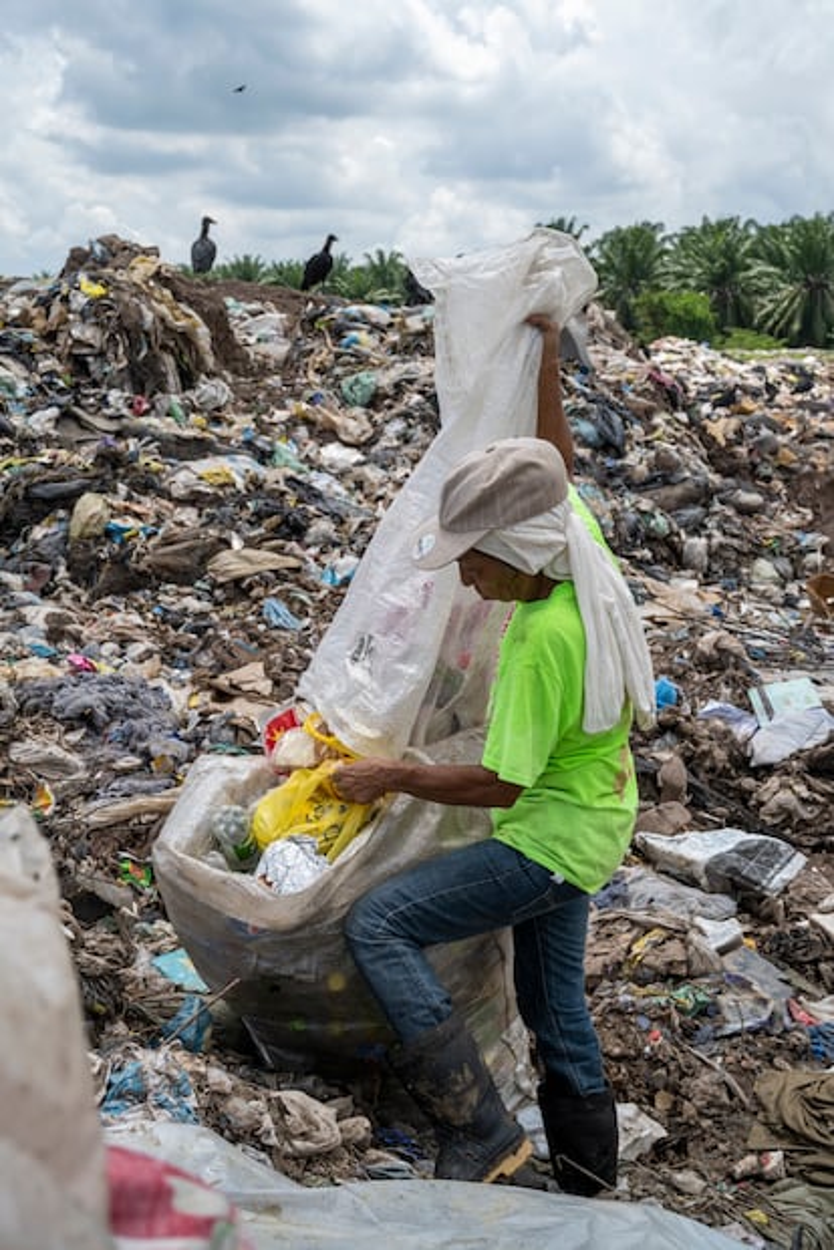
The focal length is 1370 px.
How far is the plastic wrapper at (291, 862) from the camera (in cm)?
295.1
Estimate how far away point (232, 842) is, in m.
3.16
